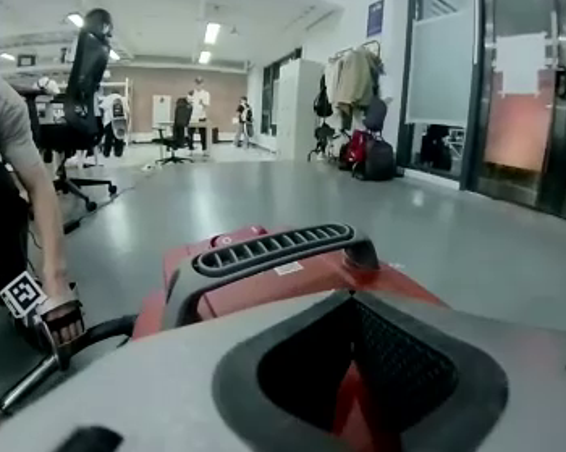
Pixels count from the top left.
what depth is the point at (494, 79) at
(in metres) Return JSON. Answer: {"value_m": 1.38}
what depth is the point at (460, 162) at
(in metres) Return JSON. Answer: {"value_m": 2.05}
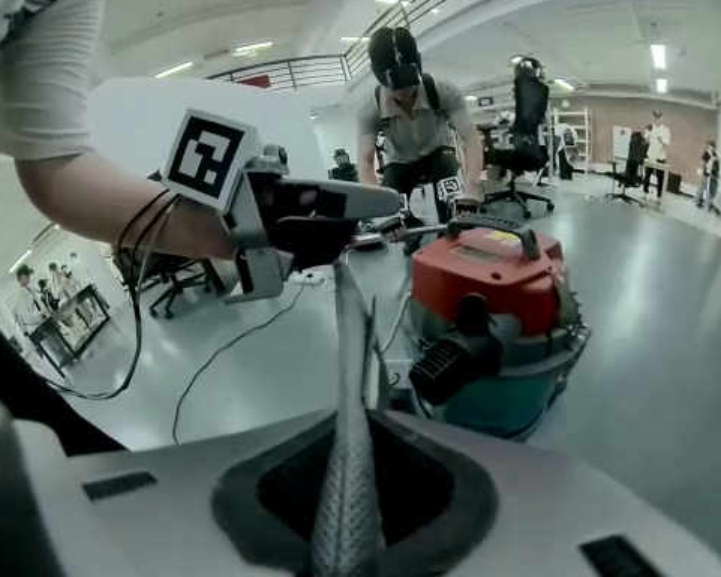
what depth is the point at (306, 167) at
(in metres) Return JSON. Answer: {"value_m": 4.09}
what depth is the point at (257, 304) at
(in metres) Return JSON. Answer: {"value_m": 1.30}
